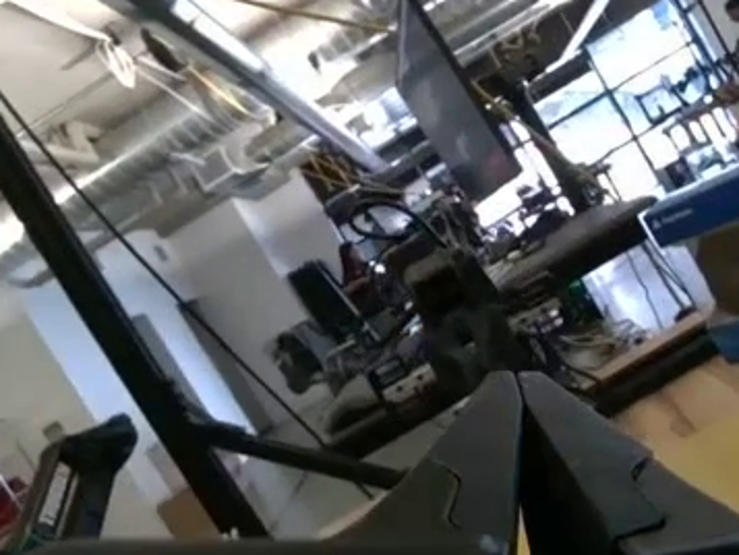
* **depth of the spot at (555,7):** 5304 millimeters
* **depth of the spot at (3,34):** 3576 millimeters
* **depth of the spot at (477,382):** 548 millimeters
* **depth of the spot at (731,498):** 452 millimeters
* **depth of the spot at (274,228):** 5864 millimeters
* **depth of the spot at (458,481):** 67 millimeters
